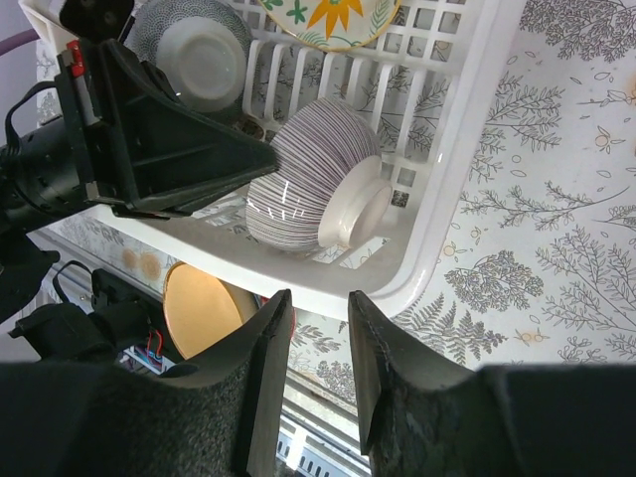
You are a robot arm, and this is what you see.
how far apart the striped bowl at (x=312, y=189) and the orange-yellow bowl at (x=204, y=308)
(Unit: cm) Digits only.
17.3
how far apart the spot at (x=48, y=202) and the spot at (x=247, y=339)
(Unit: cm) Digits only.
22.0
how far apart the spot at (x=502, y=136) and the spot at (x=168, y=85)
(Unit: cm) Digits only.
25.2
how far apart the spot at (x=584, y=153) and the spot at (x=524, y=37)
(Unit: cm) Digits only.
9.7
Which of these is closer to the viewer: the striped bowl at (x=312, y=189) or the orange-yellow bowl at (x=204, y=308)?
striped bowl
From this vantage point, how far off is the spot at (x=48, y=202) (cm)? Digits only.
24.4
